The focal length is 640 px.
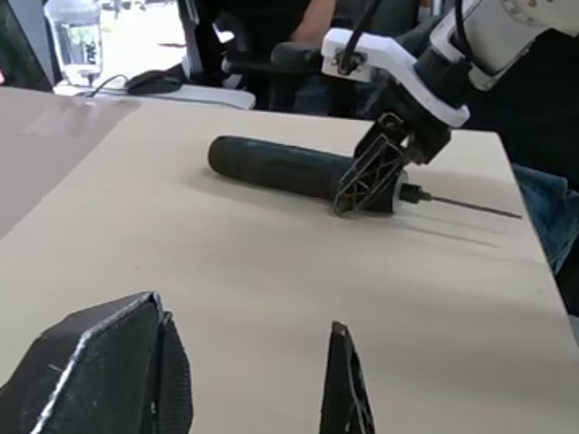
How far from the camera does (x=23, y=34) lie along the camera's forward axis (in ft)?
3.75

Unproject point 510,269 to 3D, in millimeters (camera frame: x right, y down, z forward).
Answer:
(157, 37, 446)

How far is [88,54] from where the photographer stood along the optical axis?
123.4 cm

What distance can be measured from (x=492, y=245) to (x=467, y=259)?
0.110 feet

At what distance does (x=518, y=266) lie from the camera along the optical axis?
0.45 metres

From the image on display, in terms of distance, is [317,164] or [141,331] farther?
[317,164]

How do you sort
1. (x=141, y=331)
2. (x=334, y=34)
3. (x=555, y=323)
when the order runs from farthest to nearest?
(x=334, y=34) > (x=555, y=323) > (x=141, y=331)

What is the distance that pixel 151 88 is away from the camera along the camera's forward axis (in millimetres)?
1220

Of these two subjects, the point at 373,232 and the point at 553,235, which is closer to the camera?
the point at 373,232

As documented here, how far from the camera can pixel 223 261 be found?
44.1 centimetres

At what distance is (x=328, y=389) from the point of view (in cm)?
16.3

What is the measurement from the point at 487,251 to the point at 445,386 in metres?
0.16

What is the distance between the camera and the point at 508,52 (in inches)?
17.35

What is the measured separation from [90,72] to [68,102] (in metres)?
0.54

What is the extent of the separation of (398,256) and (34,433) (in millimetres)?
407

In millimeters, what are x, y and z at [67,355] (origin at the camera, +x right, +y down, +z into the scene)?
(-25, 16, 72)

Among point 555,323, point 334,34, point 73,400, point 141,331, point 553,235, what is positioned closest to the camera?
point 73,400

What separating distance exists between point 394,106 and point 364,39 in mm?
53

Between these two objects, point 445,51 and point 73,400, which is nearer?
point 73,400

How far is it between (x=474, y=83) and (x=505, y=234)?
118 millimetres

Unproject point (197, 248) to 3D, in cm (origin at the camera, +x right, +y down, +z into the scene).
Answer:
(-6.5, 2.3, 45.6)

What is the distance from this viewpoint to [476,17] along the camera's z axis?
439 mm

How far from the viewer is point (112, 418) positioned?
7.9 centimetres
